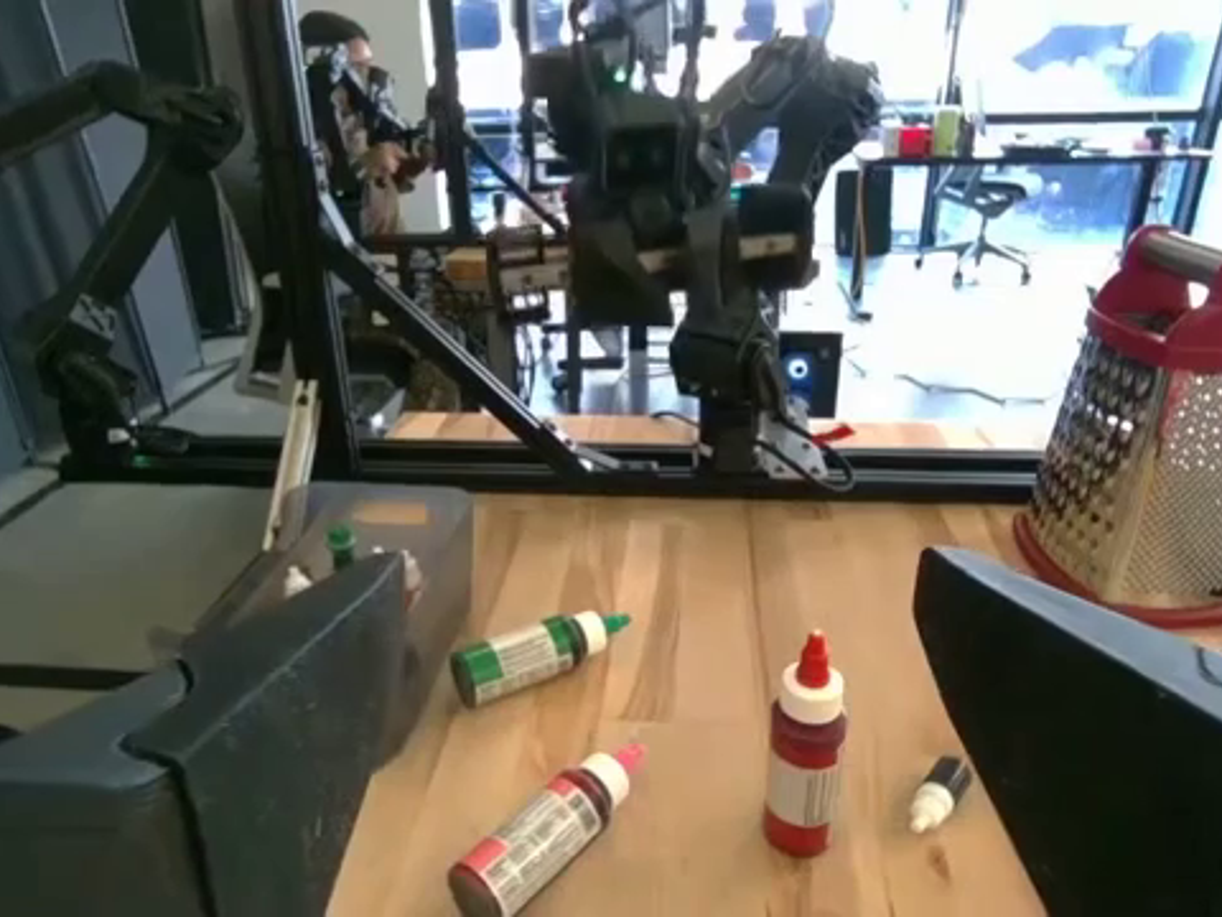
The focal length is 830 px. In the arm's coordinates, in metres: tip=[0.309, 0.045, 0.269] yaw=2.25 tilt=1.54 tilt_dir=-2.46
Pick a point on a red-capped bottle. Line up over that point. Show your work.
Red-capped bottle: at (808, 711)
Where the gripper would land: below the picture
Offset right in the picture ≈ 0.067 m
Offset up in the picture ≈ 0.201 m
Picture right, in the arm's axes = (cos(yaw), sin(yaw)) = (cos(2.25), sin(2.25)) = (-0.628, 0.778)
Picture up, in the arm's axes = (-sin(yaw), cos(yaw)) = (-0.778, -0.628)
Move = offset right × picture right + offset up × picture up = 0.067 × (-0.628, 0.778) + 0.201 × (-0.778, -0.628) = (-0.198, -0.074) m
New position = tip + move = (0.309, 0.045) + (-0.198, -0.074) = (0.111, -0.029) m
Length of the move = √((-0.198)² + (-0.074)²) = 0.211 m
Lined up before the move (within 0.02 m)? 0.211 ≥ 0.02, so no
